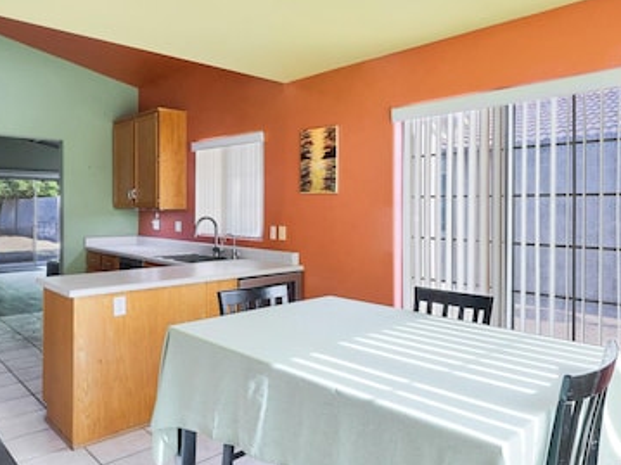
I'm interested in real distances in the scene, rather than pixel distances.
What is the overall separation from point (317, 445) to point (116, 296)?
6.23 ft

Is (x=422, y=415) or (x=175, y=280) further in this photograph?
(x=175, y=280)

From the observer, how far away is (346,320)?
2164 mm

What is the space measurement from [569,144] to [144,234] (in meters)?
5.01

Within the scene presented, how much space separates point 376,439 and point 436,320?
988mm

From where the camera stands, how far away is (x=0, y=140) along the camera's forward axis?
346 inches

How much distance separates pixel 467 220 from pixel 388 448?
1.97 metres

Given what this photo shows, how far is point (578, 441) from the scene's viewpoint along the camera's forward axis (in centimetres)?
124

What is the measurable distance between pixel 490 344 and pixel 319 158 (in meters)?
2.29

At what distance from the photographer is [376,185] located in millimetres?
3359

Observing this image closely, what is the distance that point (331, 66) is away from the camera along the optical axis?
11.6 feet

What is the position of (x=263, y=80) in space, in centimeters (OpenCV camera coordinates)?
(-40, -135, 423)

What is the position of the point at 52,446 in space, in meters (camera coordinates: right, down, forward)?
(-1.45, 1.21, 2.84)

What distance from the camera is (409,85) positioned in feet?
10.3

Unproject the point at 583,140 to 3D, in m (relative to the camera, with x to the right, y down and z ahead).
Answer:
(1.45, -0.48, 2.43)

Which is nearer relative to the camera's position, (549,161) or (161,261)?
(549,161)

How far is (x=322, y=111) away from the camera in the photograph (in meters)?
3.71

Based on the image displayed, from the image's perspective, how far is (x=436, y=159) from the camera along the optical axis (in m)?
3.06

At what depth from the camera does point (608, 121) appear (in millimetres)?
2351

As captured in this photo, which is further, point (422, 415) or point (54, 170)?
point (54, 170)

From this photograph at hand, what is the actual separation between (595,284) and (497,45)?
1.43m

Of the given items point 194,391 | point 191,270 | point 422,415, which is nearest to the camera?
point 422,415

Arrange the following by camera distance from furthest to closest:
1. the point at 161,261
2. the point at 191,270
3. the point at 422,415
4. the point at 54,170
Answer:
the point at 54,170 > the point at 161,261 > the point at 191,270 > the point at 422,415
